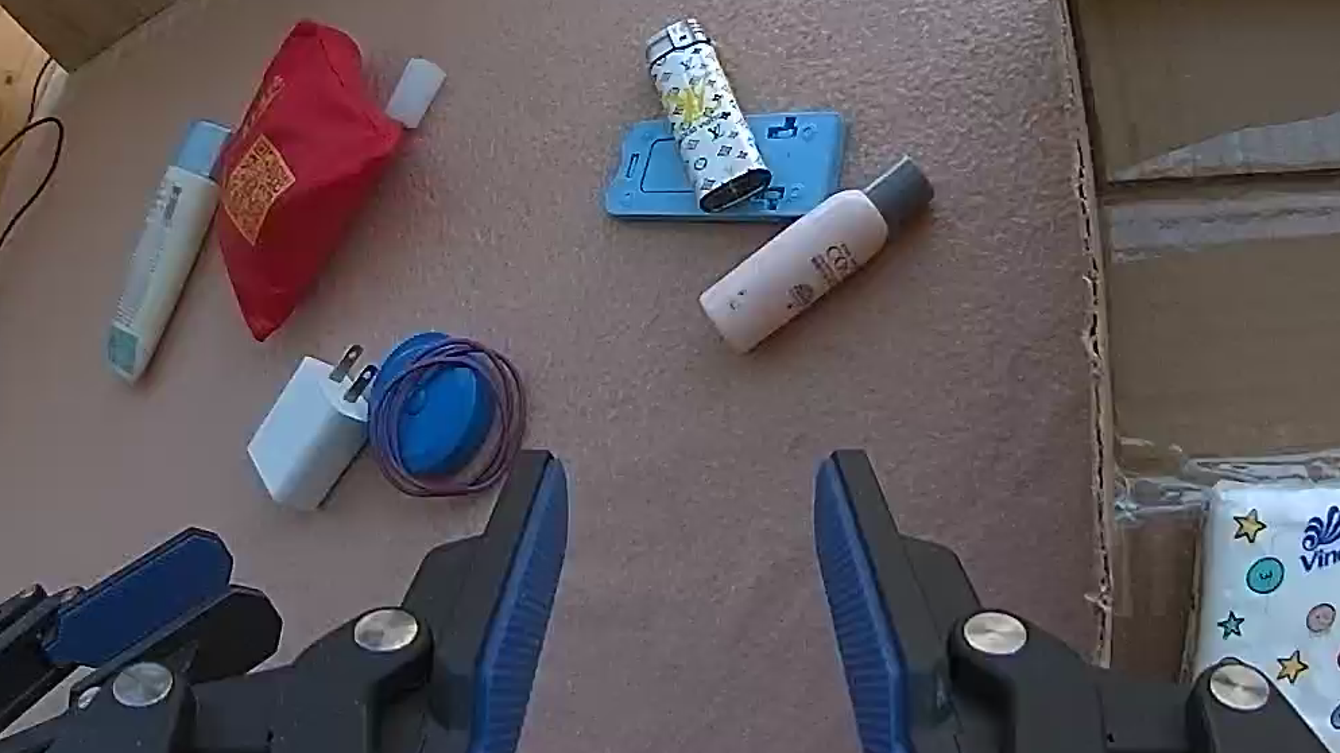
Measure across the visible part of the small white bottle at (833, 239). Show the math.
Real span ~ 7.2 cm
Endpoints: (714, 327), (923, 174)
Span in pixels = sqrt((923 - 714)**2 + (327 - 174)**2) = 259 px
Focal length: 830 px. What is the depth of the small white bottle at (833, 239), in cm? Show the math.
Distance = focal length * real span / span in pixels = 830 * 7.2 / 259 = 23.1 cm
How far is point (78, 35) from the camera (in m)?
0.595
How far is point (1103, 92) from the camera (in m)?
0.216
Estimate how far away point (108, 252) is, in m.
0.449
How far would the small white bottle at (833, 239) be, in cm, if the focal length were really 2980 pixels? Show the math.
Distance = focal length * real span / span in pixels = 2980 * 7.2 / 259 = 82.8 cm
